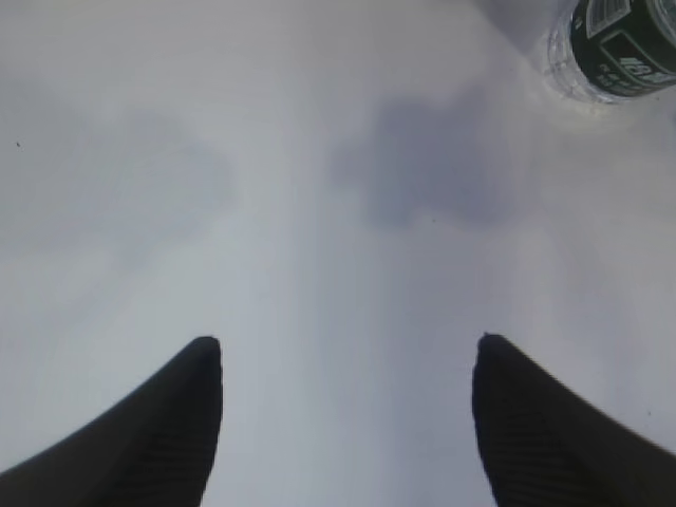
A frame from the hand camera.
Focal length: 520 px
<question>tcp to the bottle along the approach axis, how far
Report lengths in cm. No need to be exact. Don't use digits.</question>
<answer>Fourteen centimetres.</answer>
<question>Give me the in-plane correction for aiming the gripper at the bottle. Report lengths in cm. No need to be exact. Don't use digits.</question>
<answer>Eleven centimetres right, then seven centimetres up.</answer>
